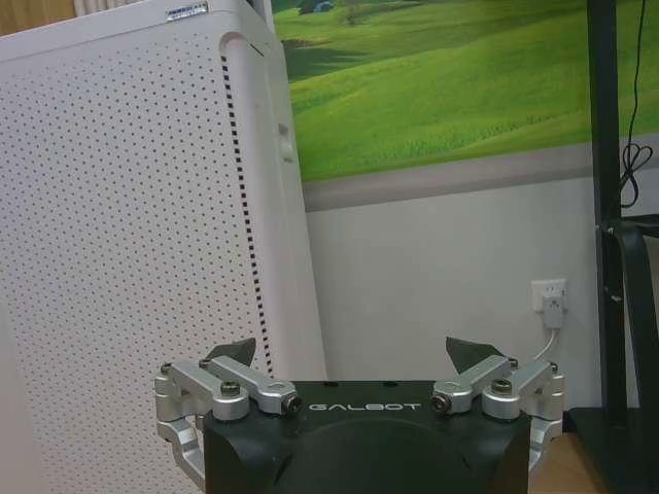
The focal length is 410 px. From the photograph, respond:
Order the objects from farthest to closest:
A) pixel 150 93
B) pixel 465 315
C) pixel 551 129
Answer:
pixel 465 315
pixel 551 129
pixel 150 93

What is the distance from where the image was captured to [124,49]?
63.5cm

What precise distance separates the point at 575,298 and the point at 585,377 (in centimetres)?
22.3

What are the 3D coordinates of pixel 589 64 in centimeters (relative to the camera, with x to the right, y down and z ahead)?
(56.9, -41.3, 88.7)

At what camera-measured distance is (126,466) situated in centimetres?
76.1

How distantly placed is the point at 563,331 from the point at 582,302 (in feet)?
0.307

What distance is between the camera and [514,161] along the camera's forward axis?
3.424 ft

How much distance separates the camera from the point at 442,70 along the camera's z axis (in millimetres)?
1042

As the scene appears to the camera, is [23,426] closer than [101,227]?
No

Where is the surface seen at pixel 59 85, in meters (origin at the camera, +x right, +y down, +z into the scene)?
(-0.448, -0.274, 0.665)

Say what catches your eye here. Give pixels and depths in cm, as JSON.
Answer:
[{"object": "large white perforated appliance", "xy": [133, 237], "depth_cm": 67.8}]

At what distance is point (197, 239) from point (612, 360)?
0.977 meters

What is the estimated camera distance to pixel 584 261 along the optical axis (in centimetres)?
105.1

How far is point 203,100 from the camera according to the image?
0.622 meters

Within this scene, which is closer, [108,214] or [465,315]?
[108,214]

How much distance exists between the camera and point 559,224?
3.439 feet

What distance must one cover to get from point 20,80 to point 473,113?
0.964 metres

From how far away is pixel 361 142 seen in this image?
1.111 metres
